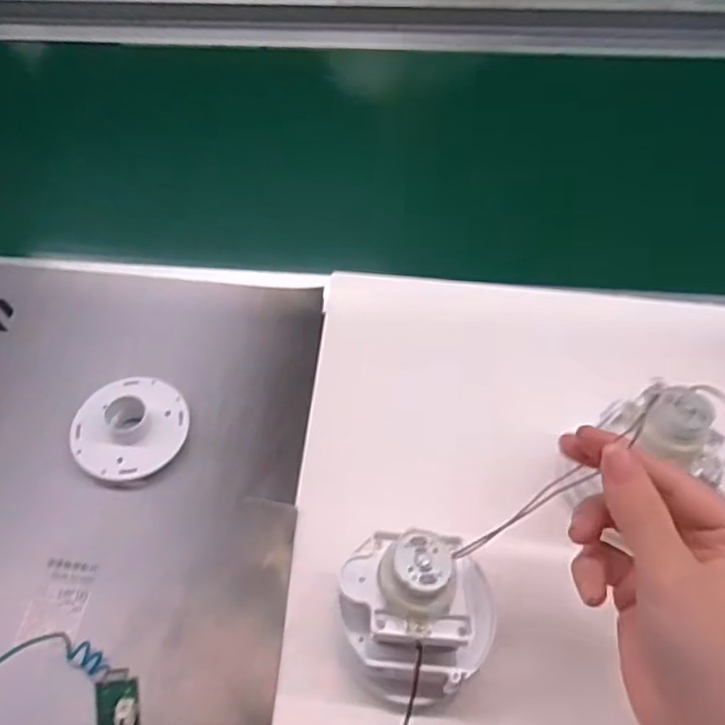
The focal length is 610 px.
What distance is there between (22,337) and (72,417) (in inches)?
3.67

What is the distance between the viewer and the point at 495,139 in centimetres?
109.1

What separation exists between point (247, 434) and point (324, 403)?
5.5cm

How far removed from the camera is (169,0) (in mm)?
1120

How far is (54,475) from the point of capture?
345mm

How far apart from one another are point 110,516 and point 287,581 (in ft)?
0.352

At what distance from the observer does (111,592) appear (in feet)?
1.038

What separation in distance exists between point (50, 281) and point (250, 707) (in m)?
0.335

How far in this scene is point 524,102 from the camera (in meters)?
1.054

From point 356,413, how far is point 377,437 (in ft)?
0.068

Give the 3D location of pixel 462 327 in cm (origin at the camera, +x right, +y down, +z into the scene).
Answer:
(7.4, -2.9, 48.0)

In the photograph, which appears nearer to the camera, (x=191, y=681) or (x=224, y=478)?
(x=191, y=681)

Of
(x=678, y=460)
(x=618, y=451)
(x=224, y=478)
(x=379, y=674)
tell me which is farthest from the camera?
(x=224, y=478)

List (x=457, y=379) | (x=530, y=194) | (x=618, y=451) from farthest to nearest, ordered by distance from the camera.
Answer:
(x=530, y=194) > (x=457, y=379) > (x=618, y=451)

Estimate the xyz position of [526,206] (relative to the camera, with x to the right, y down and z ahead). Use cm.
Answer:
(28.9, -28.4, 111.3)

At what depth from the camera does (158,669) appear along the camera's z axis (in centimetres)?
29.4

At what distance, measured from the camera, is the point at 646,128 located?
3.285 ft

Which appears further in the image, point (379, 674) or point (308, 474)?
point (308, 474)

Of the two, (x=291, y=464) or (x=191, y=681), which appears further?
(x=291, y=464)

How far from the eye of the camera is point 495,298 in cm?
50.8

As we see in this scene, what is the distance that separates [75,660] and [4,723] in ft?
0.121

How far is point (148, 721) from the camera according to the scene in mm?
281

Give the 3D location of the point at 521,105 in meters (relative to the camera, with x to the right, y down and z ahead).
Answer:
(0.270, -0.447, 1.057)
